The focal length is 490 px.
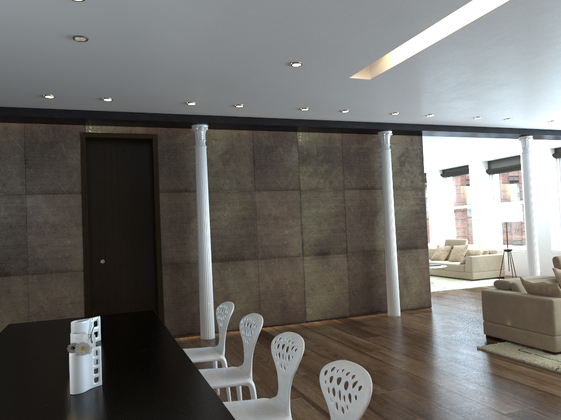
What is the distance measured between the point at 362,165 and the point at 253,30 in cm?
434

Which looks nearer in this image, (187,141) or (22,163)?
(22,163)

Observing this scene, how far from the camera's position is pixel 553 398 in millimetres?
3843

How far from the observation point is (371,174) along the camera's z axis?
784cm

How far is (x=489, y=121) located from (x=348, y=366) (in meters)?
6.70

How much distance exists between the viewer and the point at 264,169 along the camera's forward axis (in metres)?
7.20

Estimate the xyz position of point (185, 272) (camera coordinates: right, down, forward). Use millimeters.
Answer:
(-1308, 861, 6726)

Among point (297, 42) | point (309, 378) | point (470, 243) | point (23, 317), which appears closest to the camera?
point (297, 42)

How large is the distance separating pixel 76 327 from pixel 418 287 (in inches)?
241

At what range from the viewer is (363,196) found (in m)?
7.78

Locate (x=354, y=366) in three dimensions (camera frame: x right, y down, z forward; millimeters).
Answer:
(323, 683, 2115)

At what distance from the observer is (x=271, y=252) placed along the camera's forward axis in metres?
7.18

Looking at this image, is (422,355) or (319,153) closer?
(422,355)

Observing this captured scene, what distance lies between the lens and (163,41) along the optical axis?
393 centimetres

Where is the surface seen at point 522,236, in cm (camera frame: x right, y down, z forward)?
(604, 66, 1211)

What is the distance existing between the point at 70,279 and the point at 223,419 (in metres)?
5.02

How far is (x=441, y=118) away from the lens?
7.38 meters

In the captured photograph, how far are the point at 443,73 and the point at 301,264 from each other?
3475 millimetres

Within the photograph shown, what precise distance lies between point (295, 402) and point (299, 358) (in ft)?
5.41

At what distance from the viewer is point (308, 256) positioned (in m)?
7.39

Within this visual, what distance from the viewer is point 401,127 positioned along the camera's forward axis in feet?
24.9

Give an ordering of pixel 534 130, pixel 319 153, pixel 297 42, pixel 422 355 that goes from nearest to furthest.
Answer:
pixel 297 42 < pixel 422 355 < pixel 319 153 < pixel 534 130

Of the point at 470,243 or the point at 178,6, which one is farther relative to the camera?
the point at 470,243
